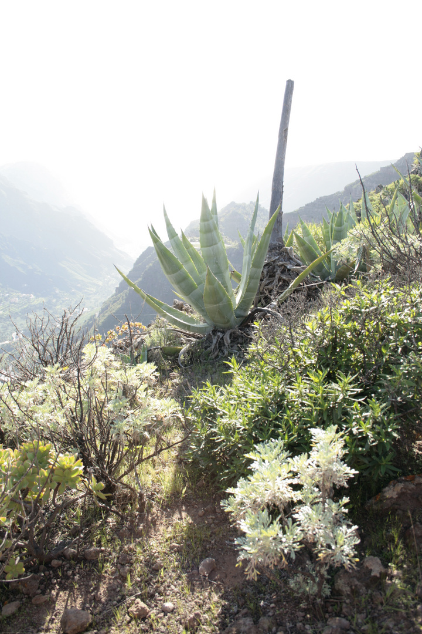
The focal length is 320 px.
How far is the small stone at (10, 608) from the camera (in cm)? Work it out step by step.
Opposite edges: (0, 613), (20, 604)
True size ≈ 9.6 cm
Apparent size = √((20 − 0)² + (613 − 604)²) = 22 px
Depth = focal length × true size ÷ apparent size = 320 × 9.6 ÷ 22 = 139.6 cm
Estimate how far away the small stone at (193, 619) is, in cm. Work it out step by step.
Opposite edges: (185, 627), (201, 614)
True size ≈ 8.5 cm
Apparent size = √((201 − 185)² + (627 − 614)²) = 21 px
Depth = focal length × true size ÷ apparent size = 320 × 8.5 ÷ 21 = 129.5 cm
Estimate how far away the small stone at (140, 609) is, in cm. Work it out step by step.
Opposite edges: (143, 602), (131, 617)
True size ≈ 8.4 cm
Apparent size = √((143 − 131)² + (617 − 602)²) = 19 px
Depth = focal length × true size ÷ apparent size = 320 × 8.4 ÷ 19 = 141.5 cm
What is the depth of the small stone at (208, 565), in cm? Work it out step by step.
Opposite edges: (206, 557), (206, 576)
True size ≈ 9.0 cm
Apparent size = 576 − 557 = 19 px
Depth = focal length × true size ÷ apparent size = 320 × 9.0 ÷ 19 = 151.6 cm
